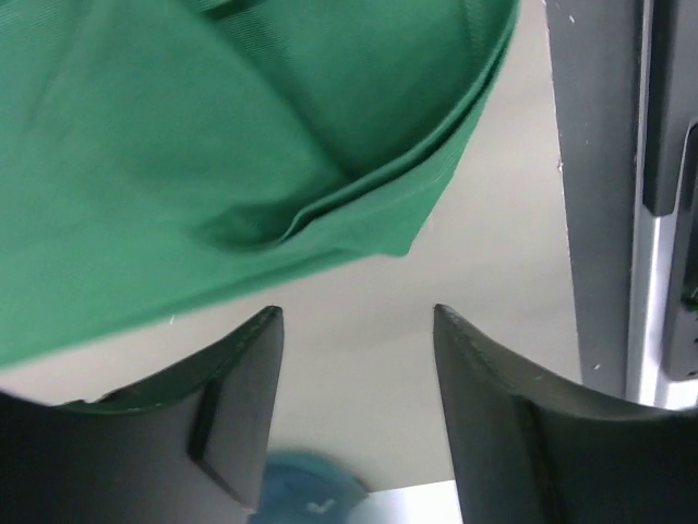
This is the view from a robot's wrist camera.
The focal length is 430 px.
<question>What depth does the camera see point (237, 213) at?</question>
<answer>19.5 centimeters.</answer>
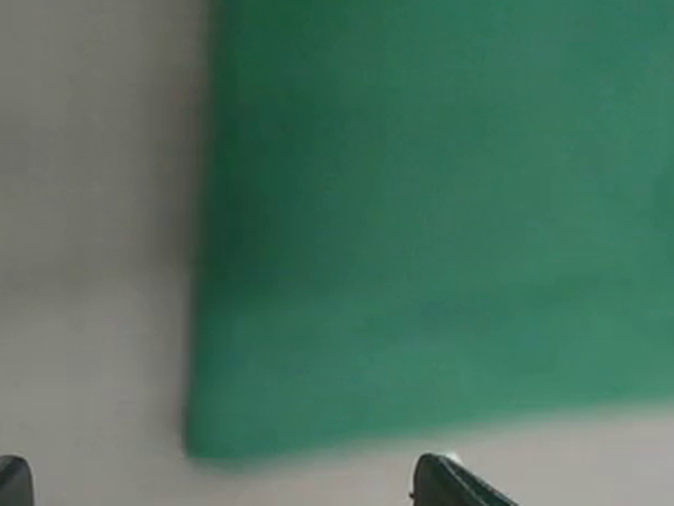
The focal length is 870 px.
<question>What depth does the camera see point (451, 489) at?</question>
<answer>12.6 centimeters.</answer>
